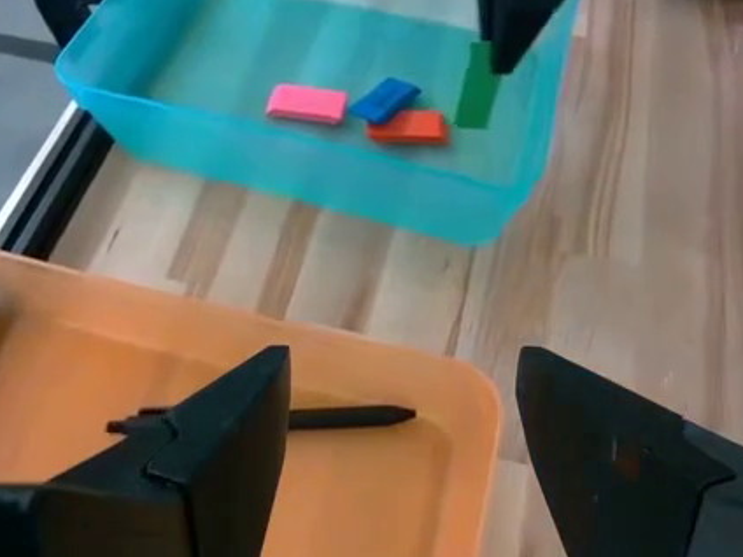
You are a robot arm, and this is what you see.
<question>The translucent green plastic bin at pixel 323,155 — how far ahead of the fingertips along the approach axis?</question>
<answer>Still 193 mm.</answer>
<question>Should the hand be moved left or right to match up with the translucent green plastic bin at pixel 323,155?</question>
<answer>Left for the translucent green plastic bin at pixel 323,155.</answer>
